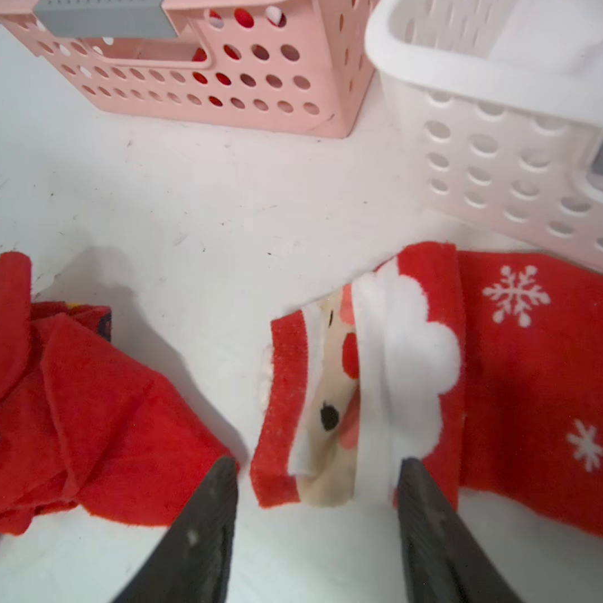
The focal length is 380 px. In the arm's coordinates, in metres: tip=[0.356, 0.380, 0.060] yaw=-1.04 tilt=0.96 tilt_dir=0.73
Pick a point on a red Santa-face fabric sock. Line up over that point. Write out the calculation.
Red Santa-face fabric sock: at (584, 385)
Going straight down, the gripper lands at: (337, 477)
Gap right in the picture ≈ 0.078 m
Gap up in the picture ≈ 0.025 m
Picture right, in the arm's axes = (cos(yaw), sin(yaw)) = (cos(-1.04), sin(-1.04)) = (0.506, -0.862)
Picture up, in the arm's axes = (-sin(yaw), cos(yaw)) = (0.862, 0.506)
Move = gap right × picture right + gap up × picture up = 0.078 × (0.506, -0.862) + 0.025 × (0.862, 0.506) = (0.061, -0.055) m
Target = tip + move = (0.356, 0.380) + (0.061, -0.055) = (0.417, 0.325) m
Distance to move = √(0.061² + (-0.055)²) = 0.082 m
Already lined up (within 0.02 m)? 0.082 ≥ 0.02, so no
